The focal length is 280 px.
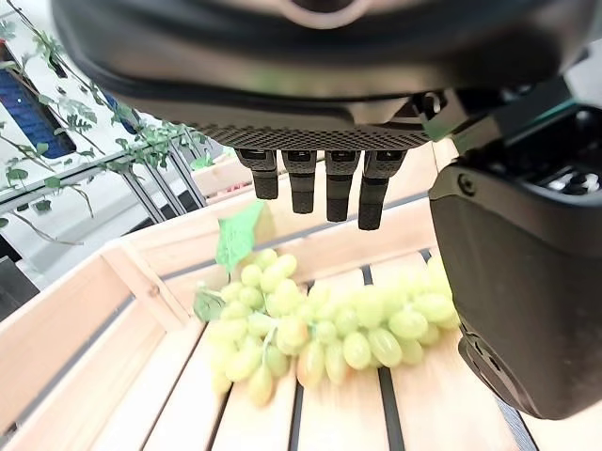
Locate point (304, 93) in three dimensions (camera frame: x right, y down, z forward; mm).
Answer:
(-2, -27, 54)

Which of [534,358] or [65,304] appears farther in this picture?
[65,304]

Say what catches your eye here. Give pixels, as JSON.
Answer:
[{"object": "grapes", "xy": [320, 329]}]

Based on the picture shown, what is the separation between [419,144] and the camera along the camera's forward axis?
3.03 inches

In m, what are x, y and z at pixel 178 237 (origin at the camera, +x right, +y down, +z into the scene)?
(-0.162, 0.002, 0.334)

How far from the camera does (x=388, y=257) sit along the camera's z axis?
0.317m

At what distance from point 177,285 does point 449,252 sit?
356mm

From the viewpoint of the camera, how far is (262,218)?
1.060 feet

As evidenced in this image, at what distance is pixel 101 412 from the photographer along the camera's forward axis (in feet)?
0.892

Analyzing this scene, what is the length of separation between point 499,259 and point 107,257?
40.2 centimetres

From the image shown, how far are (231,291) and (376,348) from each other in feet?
0.533

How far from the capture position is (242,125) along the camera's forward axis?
2.63 inches

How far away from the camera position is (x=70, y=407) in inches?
10.23

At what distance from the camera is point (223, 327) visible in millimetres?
259

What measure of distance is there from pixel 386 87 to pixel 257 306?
25.8 centimetres

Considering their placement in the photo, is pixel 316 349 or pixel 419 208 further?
pixel 419 208

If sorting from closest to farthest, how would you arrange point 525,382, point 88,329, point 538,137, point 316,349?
point 538,137
point 525,382
point 316,349
point 88,329

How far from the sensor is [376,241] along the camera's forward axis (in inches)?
12.36
